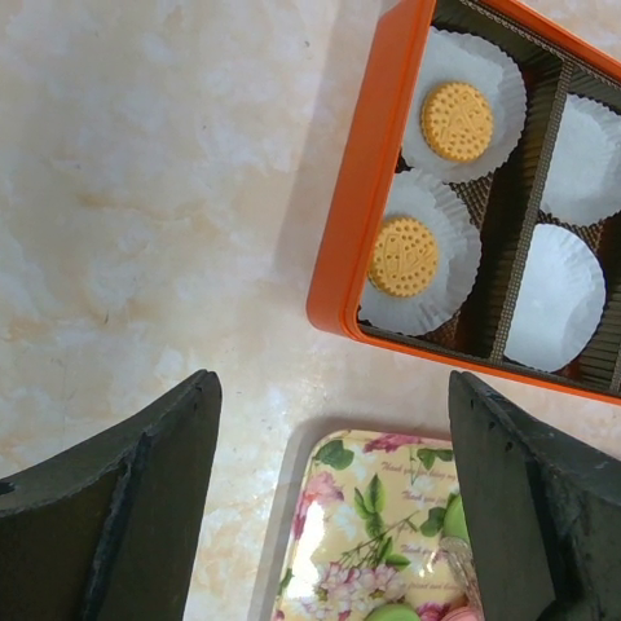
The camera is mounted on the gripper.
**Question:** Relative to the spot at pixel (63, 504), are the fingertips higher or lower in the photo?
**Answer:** higher

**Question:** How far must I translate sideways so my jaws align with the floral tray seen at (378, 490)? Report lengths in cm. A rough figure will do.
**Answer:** 3 centimeters right

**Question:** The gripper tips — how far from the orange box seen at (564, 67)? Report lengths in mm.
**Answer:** ~284 millimeters

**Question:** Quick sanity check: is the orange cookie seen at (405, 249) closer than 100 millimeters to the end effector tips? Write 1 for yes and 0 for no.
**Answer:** 0

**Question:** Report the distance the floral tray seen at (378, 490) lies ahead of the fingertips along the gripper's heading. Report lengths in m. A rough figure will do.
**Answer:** ~0.06 meters

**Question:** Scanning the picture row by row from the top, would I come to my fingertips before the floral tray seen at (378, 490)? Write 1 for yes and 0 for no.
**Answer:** 1

